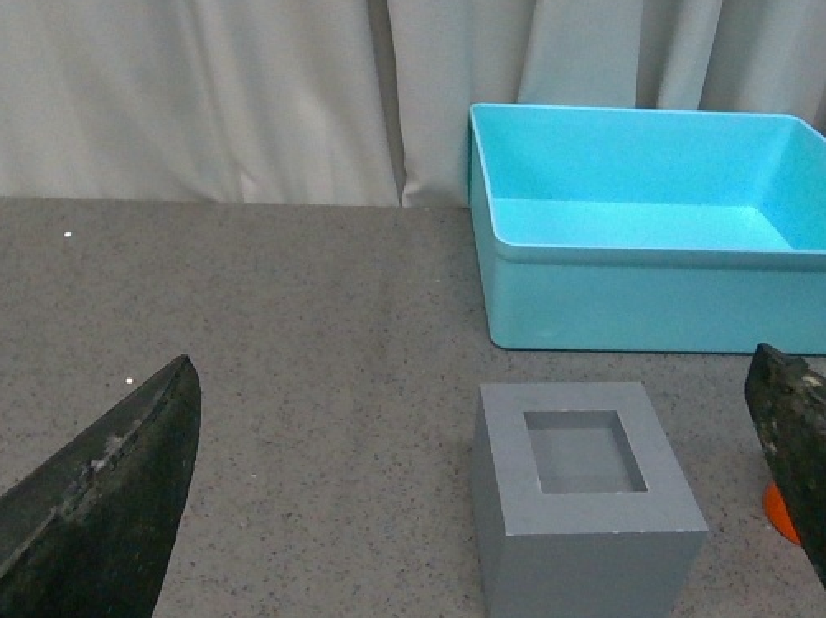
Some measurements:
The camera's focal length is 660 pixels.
You're looking through the wrist camera. How would you move to aim straight at the square-recess cube at [584, 523] (cm)? Round it.
7 cm right and 18 cm down.

If the gripper moves 70 cm in the direction it points, is it still short of the box at [704, 277], or not? Reply YES or NO.
NO

How far forward is the square-recess cube at [584, 523], measured from the fingertips along where the gripper points (cm)? Round it.
Close to 11 cm.

